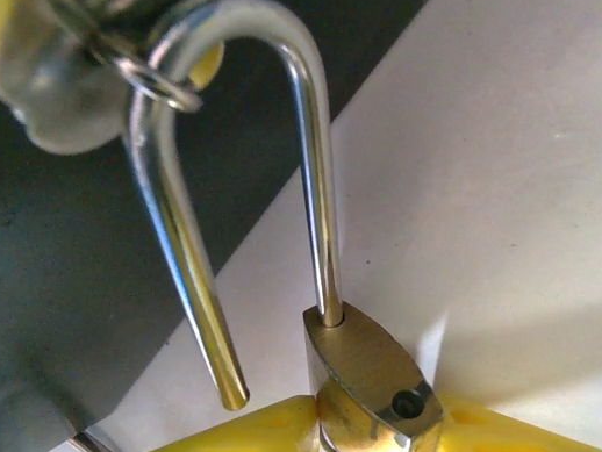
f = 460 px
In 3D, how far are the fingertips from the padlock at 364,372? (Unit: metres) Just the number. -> 0.021
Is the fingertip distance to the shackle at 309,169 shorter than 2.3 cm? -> no
